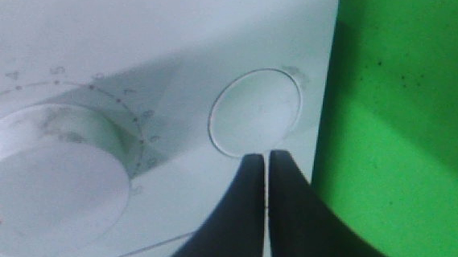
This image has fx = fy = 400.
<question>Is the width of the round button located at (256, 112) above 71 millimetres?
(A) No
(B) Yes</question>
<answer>(A) No</answer>
